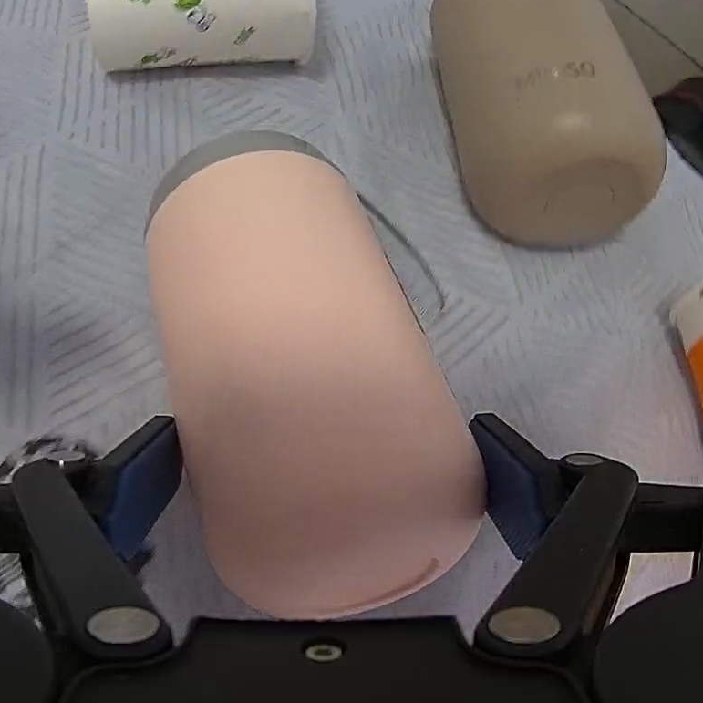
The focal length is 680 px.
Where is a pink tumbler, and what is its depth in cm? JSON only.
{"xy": [335, 473], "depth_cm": 10.9}
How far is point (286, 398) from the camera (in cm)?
11.6
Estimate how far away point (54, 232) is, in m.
0.212
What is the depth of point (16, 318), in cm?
19.4
